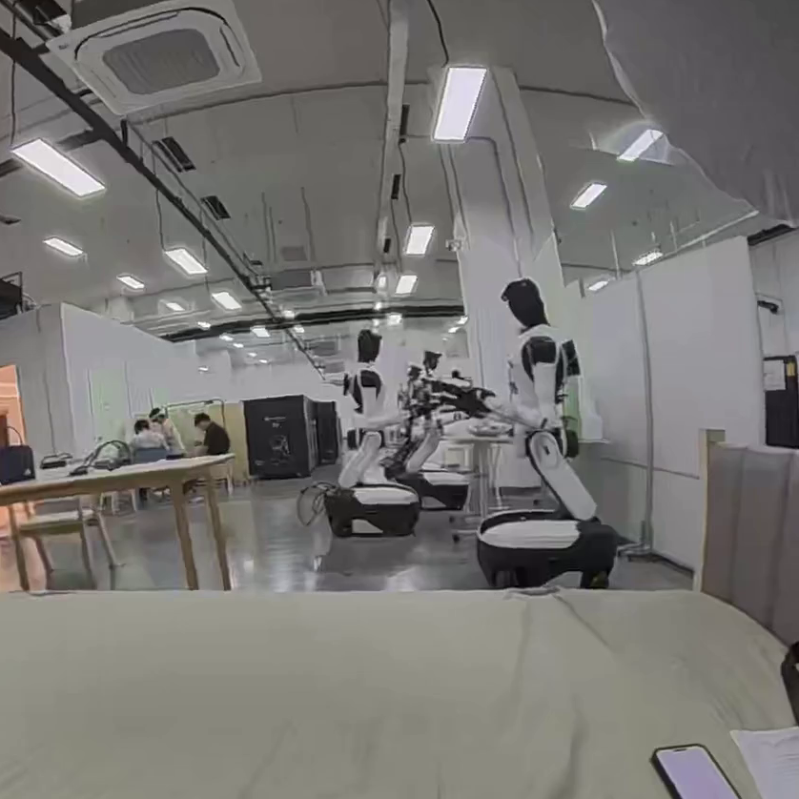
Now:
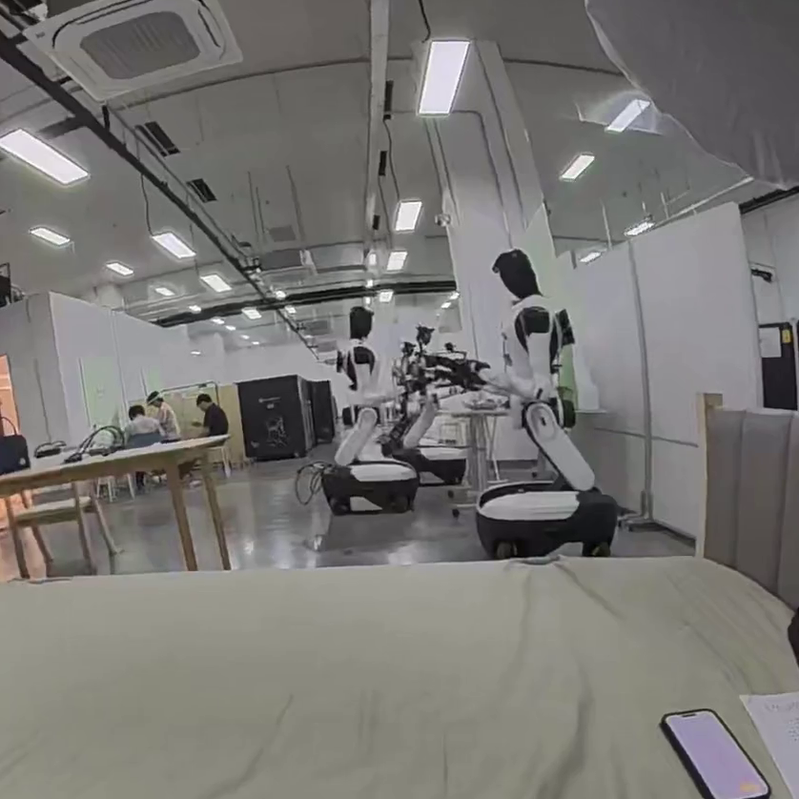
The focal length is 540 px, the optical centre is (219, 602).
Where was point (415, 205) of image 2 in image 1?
[426, 229]
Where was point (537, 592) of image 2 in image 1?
[535, 623]
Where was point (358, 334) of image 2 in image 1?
[365, 357]
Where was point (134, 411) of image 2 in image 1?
[140, 425]
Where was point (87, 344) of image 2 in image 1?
[95, 356]
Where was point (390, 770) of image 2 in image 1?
[385, 796]
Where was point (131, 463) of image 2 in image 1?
[134, 479]
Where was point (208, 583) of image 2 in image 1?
[207, 602]
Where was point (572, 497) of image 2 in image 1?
[573, 526]
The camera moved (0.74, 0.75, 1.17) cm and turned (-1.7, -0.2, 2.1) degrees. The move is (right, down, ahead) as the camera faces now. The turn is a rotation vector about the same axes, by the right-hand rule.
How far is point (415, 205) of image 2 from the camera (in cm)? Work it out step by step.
Match in image 1: (426, 229)
Lens distortion: too large to triangulate
Estimated depth ≈ 528.7 cm
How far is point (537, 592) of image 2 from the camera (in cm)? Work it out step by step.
Match in image 1: (535, 623)
Lens distortion: too large to triangulate
Estimated depth ≈ 90.5 cm
